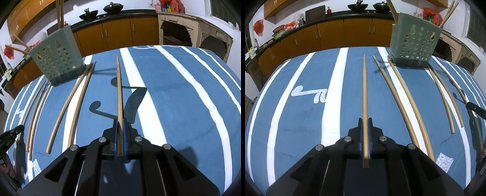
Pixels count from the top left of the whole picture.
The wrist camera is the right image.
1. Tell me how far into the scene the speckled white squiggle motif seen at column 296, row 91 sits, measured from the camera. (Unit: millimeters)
168
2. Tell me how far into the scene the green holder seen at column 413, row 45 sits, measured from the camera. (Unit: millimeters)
181
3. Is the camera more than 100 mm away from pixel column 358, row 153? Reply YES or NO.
NO
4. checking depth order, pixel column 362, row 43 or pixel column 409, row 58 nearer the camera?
pixel column 409, row 58
